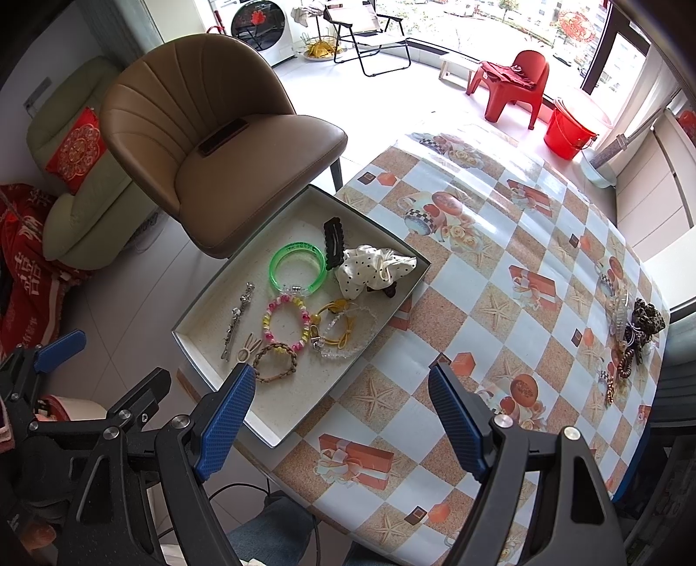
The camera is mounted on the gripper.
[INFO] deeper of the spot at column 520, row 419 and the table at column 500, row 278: The table at column 500, row 278.
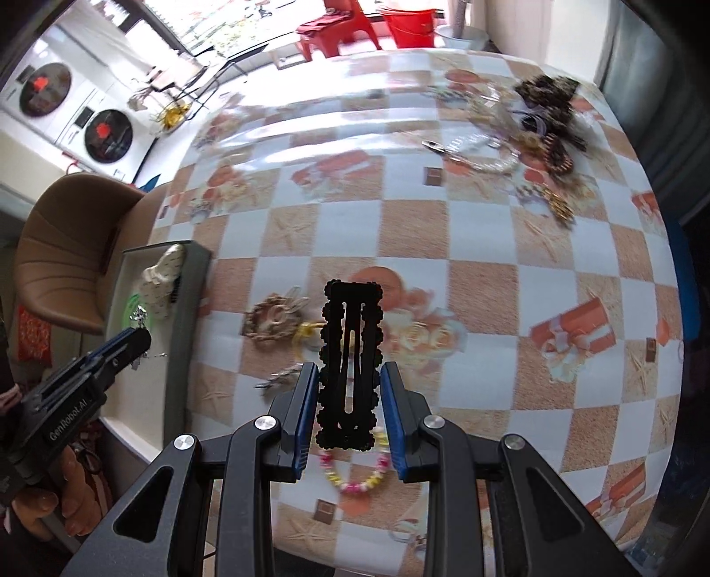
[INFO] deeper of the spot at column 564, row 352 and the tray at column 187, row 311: The tray at column 187, row 311.
